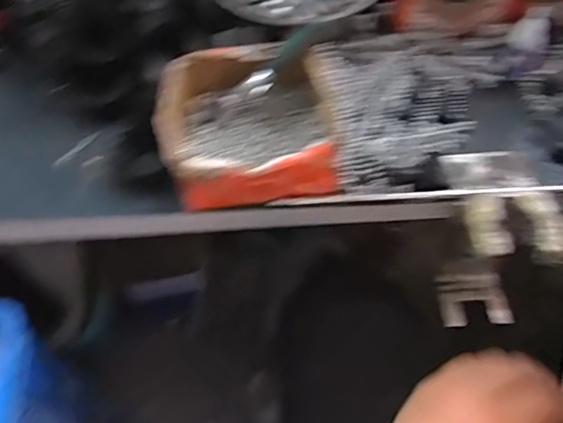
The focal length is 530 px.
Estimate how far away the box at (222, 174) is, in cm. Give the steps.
Endpoints: (152, 126), (333, 127)
Physical span ≈ 17.5 cm
Apparent span = sqrt((333 - 152)^2 + (127 - 126)^2) = 181 px
Depth = focal length * physical span / apparent span = 530 * 17.5 / 181 = 51.2 cm
